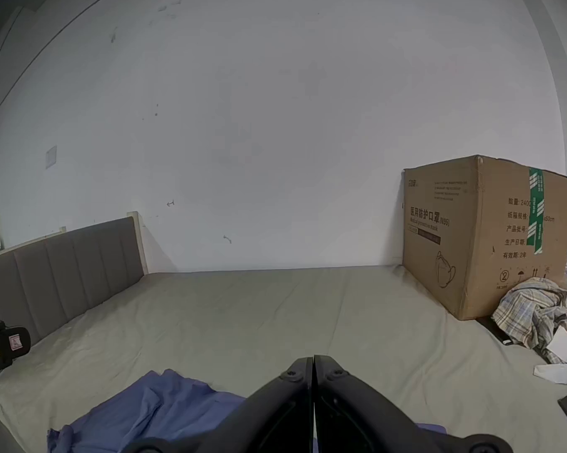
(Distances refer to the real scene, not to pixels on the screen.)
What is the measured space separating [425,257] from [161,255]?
1.396 metres

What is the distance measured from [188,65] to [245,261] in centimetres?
118.3

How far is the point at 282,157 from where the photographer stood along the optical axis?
1.140 m

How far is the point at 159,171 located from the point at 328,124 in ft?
3.107

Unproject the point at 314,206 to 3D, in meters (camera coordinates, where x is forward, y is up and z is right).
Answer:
(1.152, 0.101, 0.149)

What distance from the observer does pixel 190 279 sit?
3.752ft

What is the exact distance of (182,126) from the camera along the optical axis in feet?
3.903

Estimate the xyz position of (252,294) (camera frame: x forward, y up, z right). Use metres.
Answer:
(0.897, -0.262, -0.125)

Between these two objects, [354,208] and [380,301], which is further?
[354,208]

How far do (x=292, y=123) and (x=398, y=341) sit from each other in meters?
1.034

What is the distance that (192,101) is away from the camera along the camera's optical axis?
1160 mm

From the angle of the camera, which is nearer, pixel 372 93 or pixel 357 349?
pixel 357 349

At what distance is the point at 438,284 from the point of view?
704 millimetres

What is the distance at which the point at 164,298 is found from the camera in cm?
90.6

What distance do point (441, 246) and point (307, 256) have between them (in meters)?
0.655

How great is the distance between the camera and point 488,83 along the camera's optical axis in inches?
33.58

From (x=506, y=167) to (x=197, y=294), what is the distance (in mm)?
1176

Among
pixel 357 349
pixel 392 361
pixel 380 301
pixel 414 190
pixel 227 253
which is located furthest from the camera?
pixel 227 253

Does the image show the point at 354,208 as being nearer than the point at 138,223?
Yes

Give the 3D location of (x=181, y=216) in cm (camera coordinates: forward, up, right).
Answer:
(126.5, 6.6, -57.0)

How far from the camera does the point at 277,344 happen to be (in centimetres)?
55.8

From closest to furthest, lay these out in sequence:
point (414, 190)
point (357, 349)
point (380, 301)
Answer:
point (357, 349)
point (380, 301)
point (414, 190)

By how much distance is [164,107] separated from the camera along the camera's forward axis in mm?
1189
